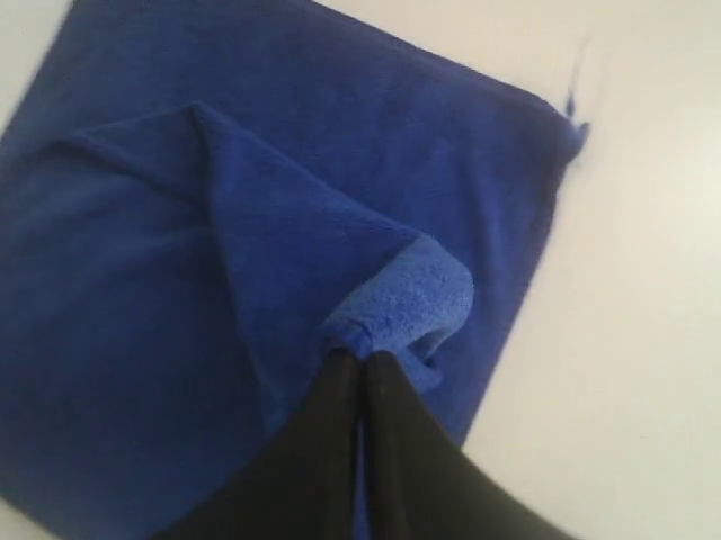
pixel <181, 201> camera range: 283 mm
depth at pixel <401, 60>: 299 mm
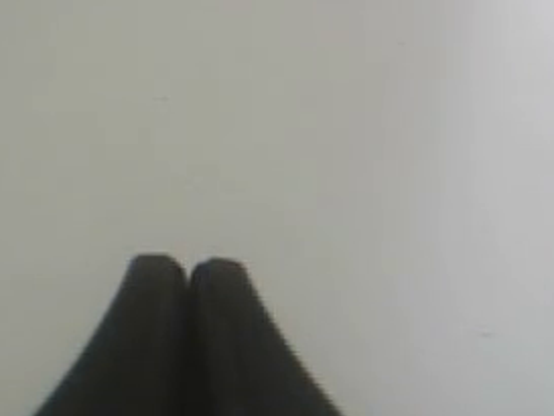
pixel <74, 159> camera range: 366 mm
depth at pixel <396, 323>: 325 mm
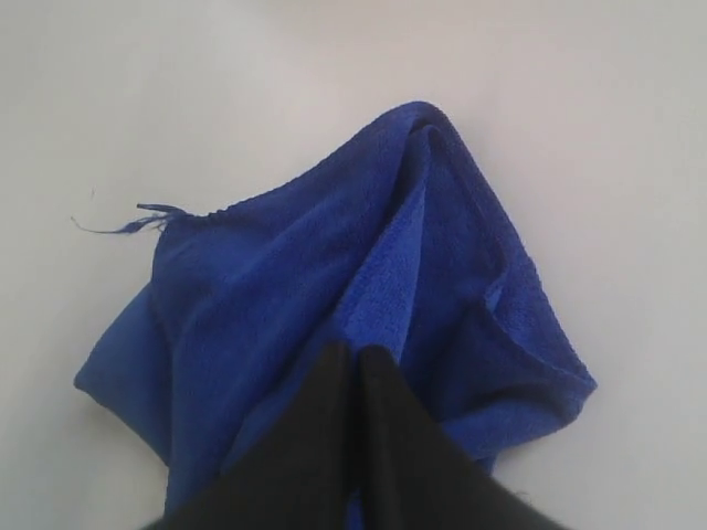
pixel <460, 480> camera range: 69 mm
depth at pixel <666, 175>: 206 mm
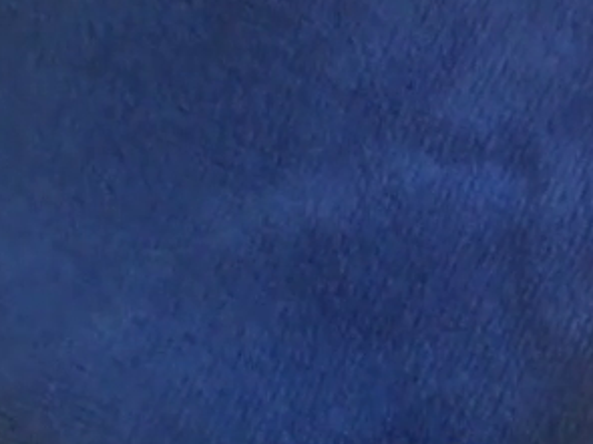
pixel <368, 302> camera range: 126 mm
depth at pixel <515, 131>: 126 mm
